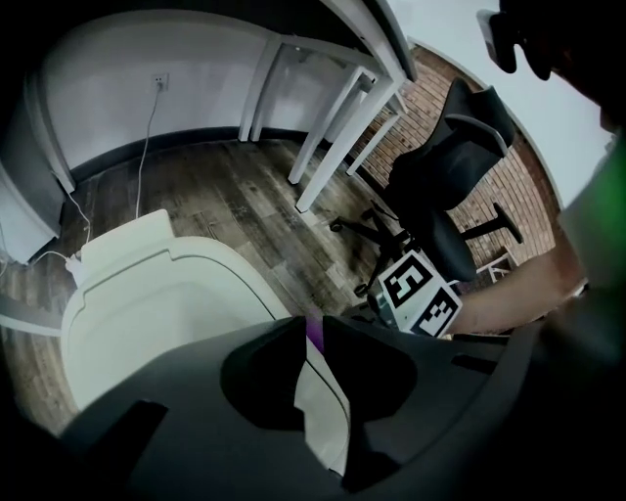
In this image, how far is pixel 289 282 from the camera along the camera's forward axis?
0.55 meters

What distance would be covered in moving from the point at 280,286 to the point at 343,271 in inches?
12.72

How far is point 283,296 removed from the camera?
1.698 feet

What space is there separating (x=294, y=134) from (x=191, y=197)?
3.425ft

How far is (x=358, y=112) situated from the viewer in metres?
0.38

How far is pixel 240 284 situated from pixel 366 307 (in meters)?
0.18

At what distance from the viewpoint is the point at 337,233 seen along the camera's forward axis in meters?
0.82

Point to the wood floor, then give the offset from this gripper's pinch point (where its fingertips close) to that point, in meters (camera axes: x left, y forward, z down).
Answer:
(225,196), offset (0.405, 0.489, -0.278)

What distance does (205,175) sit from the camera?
59.6cm

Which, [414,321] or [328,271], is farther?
[328,271]

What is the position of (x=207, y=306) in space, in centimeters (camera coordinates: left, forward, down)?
(7.6, 9.0, 4.5)

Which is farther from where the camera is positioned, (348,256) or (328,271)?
(348,256)

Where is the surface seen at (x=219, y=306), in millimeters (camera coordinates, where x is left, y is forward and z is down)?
(69, 94, 45)

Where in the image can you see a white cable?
(140, 176)

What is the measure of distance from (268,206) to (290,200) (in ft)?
0.48

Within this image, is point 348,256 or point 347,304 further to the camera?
point 348,256

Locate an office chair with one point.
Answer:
[452, 165]

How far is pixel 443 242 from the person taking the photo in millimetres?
358

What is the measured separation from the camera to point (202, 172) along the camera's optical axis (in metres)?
0.59

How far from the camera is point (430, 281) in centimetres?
11.6
